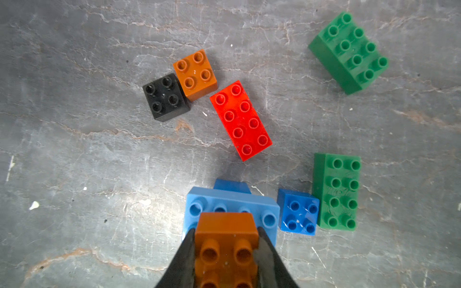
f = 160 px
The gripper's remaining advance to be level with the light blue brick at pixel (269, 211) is 15 millimeters.
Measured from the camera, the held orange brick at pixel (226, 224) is 85 millimeters away.
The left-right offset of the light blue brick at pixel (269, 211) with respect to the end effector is 29 millimeters to the right.
